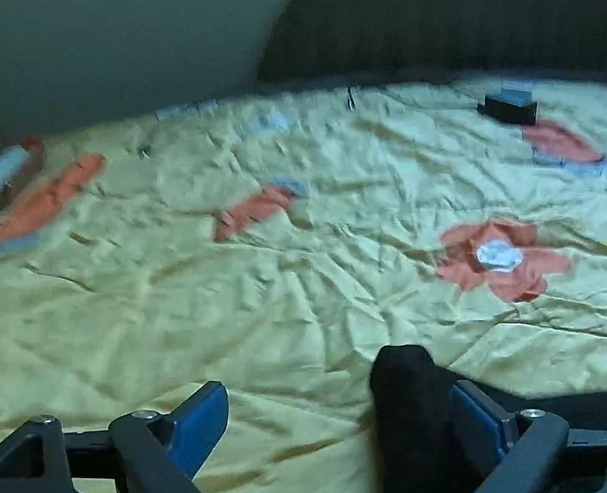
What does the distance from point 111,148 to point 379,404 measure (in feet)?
1.761

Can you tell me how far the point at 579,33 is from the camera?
3.268 feet

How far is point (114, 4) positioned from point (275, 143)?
0.754 meters

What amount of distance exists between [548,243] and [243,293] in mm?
210

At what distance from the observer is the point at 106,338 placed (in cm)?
25.9

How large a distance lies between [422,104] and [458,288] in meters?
0.423

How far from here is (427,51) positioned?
3.335 feet

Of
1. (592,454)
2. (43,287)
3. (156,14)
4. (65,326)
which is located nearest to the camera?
(592,454)

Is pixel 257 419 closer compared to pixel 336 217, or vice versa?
pixel 257 419

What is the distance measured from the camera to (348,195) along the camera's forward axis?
38.4 centimetres

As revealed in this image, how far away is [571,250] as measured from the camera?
288 mm

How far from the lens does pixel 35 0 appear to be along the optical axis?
89.3cm

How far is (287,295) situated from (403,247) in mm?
87

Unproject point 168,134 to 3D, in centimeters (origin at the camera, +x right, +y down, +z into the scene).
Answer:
(-18.3, -15.3, 60.6)

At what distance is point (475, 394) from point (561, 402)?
74mm

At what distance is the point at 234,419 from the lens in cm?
20.1

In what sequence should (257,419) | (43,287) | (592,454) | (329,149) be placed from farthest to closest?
1. (329,149)
2. (43,287)
3. (257,419)
4. (592,454)

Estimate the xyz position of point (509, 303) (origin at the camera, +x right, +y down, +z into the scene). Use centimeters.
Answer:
(11.8, 3.1, 24.9)

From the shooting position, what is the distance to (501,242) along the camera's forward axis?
0.304 m

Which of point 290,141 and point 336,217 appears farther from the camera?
point 290,141

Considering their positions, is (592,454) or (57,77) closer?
(592,454)

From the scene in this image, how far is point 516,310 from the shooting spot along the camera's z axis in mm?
245

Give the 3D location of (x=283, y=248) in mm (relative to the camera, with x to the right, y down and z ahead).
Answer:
(-14, 1, 327)
